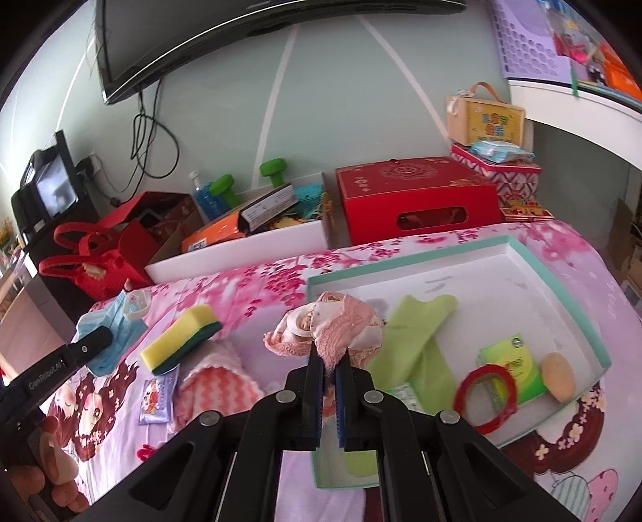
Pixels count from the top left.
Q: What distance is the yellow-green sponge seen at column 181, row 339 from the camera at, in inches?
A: about 8.5 inches
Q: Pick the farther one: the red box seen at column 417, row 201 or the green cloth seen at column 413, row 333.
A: the red box
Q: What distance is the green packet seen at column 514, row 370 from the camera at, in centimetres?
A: about 15.2 centimetres
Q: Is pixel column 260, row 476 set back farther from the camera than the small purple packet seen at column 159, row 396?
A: no
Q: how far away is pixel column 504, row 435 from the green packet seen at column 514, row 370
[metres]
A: about 0.057 metres
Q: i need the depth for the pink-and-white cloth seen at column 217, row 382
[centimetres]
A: about 22.1 centimetres
